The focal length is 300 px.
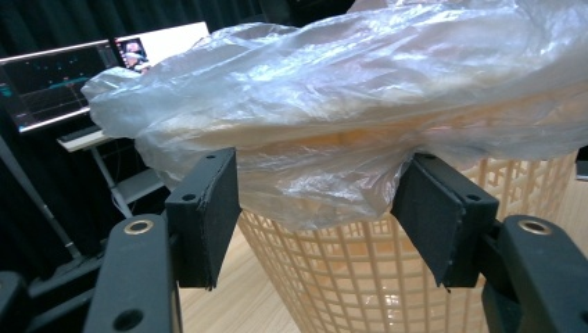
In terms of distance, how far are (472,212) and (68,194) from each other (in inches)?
85.92

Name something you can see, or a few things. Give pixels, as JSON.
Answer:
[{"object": "basket", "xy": [361, 276]}]

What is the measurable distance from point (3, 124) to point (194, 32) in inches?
49.24

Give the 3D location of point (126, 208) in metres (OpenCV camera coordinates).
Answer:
(-1.020, 0.256, 1.827)

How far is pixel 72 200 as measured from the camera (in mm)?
1777

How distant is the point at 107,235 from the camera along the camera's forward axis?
192.5cm

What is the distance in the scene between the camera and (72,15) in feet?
5.69

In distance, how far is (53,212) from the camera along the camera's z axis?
172.1 cm

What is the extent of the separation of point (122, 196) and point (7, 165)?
56.5 centimetres

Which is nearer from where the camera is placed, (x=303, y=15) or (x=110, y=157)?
(x=303, y=15)

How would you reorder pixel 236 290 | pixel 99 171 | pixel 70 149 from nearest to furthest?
1. pixel 236 290
2. pixel 70 149
3. pixel 99 171

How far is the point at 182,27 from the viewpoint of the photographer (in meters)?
2.09

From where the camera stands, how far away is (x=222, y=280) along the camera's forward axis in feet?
1.38

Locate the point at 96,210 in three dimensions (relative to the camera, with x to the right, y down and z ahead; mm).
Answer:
(-1231, 270, 1860)

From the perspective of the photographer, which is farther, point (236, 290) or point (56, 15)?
point (56, 15)

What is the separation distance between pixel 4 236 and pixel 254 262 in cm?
189.7

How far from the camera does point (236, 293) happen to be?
393 mm

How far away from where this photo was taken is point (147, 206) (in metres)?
2.06
